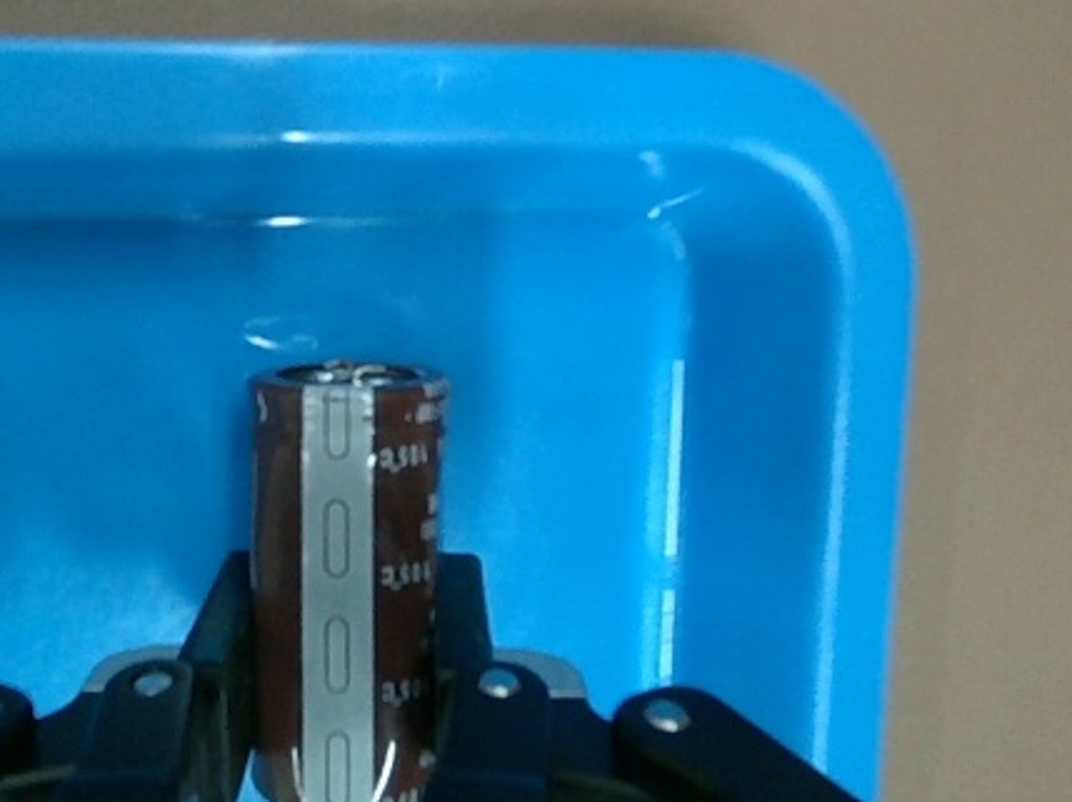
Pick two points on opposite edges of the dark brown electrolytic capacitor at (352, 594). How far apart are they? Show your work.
Actual size ≈ 2.5 cm
Edge pixels: (256, 594), (433, 594)
Size in pixels = 433 − 256 = 177 px
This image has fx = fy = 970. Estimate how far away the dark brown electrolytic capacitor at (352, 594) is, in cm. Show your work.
Depth = focal length × actual size ÷ size in pixels = 970 × 2.5 ÷ 177 = 13.7 cm
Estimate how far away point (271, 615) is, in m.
0.14
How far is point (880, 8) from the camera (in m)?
0.18
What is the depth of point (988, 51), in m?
0.19
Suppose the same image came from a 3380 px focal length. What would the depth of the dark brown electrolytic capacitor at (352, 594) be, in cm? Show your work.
Depth = focal length × actual size ÷ size in pixels = 3380 × 2.5 ÷ 177 = 47.7 cm
